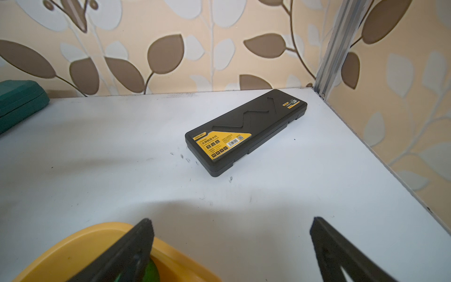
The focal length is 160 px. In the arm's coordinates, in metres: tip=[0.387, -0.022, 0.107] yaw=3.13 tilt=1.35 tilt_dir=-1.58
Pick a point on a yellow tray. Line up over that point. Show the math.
Yellow tray: at (75, 252)
Going straight down, the gripper lands at: (231, 273)
Gap right in the image ≈ -0.121 m
Gap up in the image ≈ 0.000 m
Image right, in the arm's axes = (cos(yaw), sin(yaw)) = (cos(3.13), sin(3.13)) = (-1.000, 0.012)
Image up, in the arm's axes = (-sin(yaw), cos(yaw)) = (-0.012, -1.000)
Move = gap right × image right + gap up × image up = -0.121 × (-1.000, 0.012) + 0.000 × (-0.012, -1.000) = (0.121, -0.001) m
Goal = tip + move = (0.387, -0.022) + (0.121, -0.001) = (0.508, -0.023) m
Distance to move = √(0.121² + (-0.001)²) = 0.121 m
Lined up before moving (within 0.02 m)? 0.121 ≥ 0.02, so no
